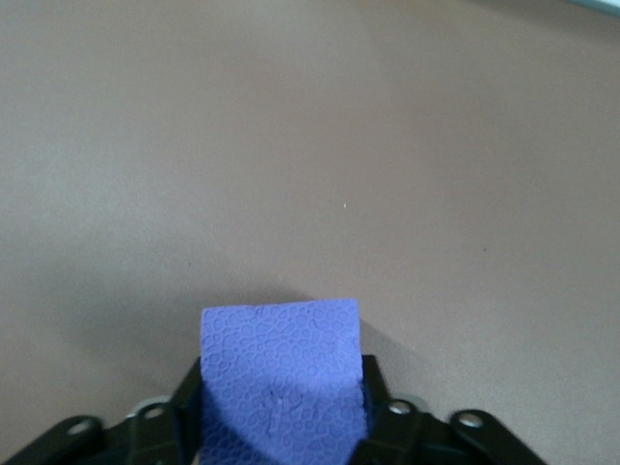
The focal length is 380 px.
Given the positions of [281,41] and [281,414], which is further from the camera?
[281,41]

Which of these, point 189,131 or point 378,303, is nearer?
point 378,303

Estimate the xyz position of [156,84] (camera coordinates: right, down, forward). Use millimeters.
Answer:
(-104, -99, 247)

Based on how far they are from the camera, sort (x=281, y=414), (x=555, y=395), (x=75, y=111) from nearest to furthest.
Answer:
(x=281, y=414) → (x=555, y=395) → (x=75, y=111)

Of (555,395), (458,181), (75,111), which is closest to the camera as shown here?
(555,395)

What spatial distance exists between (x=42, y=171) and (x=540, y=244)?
0.974ft

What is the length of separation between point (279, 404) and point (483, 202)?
0.155 metres

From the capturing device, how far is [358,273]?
0.202 metres

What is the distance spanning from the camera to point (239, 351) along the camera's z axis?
0.135 metres

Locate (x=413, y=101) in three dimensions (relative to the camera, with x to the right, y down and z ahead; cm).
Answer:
(6.3, -8.3, 23.3)

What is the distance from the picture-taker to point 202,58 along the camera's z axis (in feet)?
0.827

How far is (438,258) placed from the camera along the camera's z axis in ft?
0.663

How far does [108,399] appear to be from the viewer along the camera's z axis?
18.8 cm

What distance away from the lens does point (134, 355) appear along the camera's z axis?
0.194 metres

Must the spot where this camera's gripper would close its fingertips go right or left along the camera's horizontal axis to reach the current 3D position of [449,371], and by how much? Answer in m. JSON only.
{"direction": "right", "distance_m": 0.079}

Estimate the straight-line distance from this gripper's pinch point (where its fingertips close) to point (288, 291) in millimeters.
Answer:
47

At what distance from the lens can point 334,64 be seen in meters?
0.245

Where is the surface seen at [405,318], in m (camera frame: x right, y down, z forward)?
(0.048, 0.044, 0.194)

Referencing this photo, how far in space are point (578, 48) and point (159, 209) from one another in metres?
0.282

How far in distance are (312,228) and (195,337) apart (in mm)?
85

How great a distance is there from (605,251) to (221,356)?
0.203 m

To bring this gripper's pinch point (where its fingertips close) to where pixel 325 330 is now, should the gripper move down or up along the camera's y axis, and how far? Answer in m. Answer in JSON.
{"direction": "up", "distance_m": 0.024}

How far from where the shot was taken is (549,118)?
0.224 meters

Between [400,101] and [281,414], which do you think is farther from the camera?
[400,101]

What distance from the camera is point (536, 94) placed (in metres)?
0.230

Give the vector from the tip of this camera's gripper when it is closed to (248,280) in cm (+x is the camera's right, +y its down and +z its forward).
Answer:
(-2.4, -3.5, 4.0)
